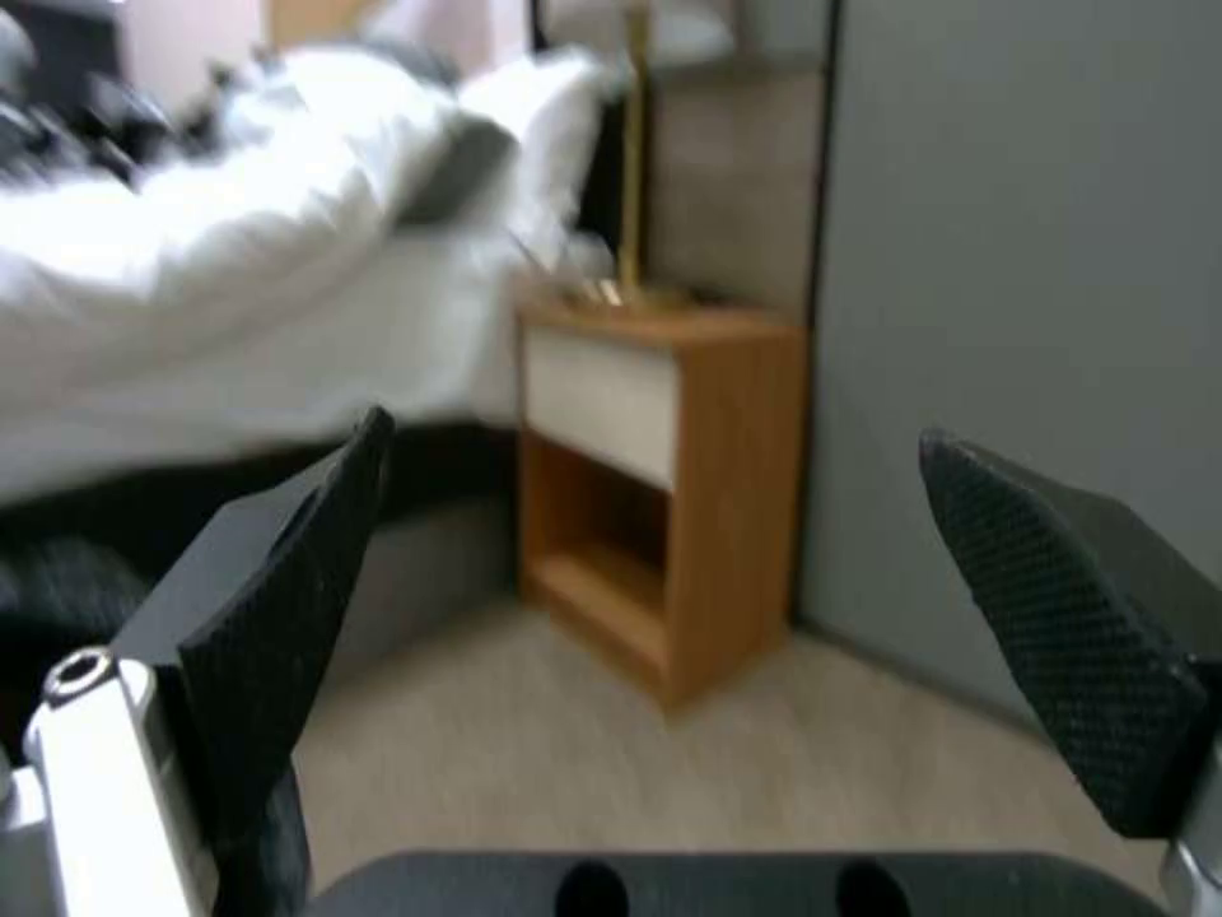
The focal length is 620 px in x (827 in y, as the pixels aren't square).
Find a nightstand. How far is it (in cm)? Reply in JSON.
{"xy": [663, 422], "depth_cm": 85.4}
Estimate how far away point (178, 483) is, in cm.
74.8
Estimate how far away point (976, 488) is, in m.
0.10
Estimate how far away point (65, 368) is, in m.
0.63
